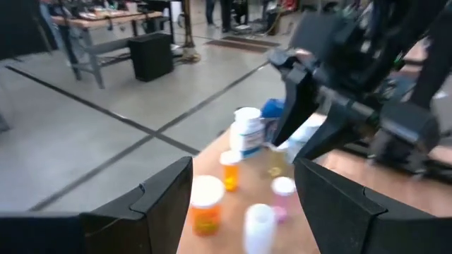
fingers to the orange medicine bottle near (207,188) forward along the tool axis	12.9 cm
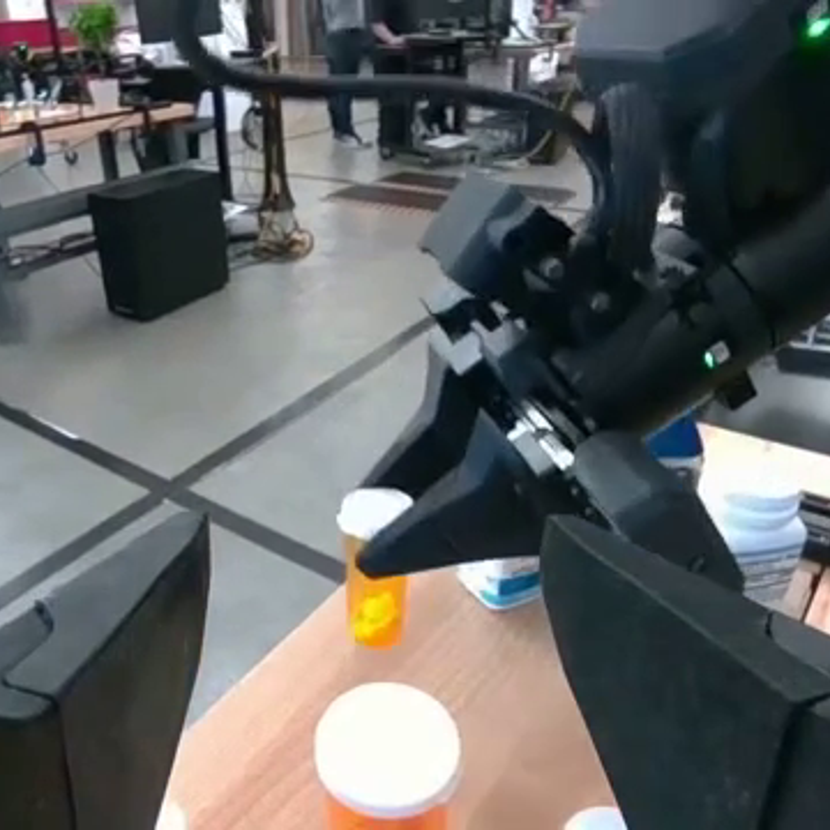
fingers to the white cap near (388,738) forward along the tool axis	8.8 cm
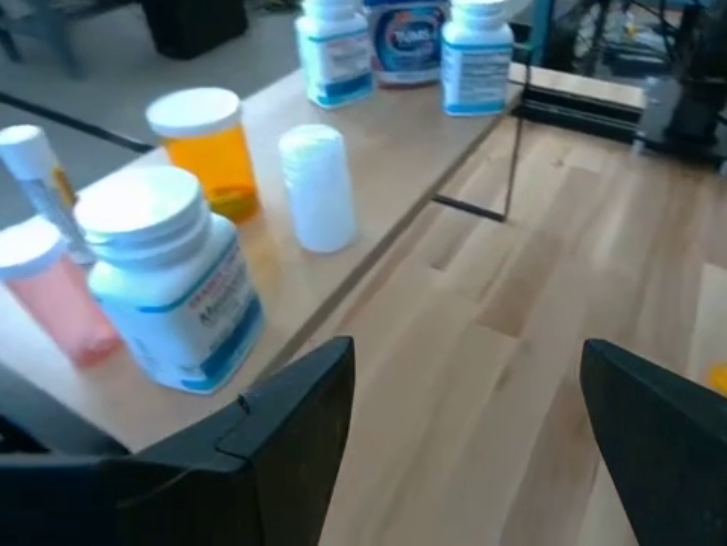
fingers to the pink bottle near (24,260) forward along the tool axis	7.1 cm
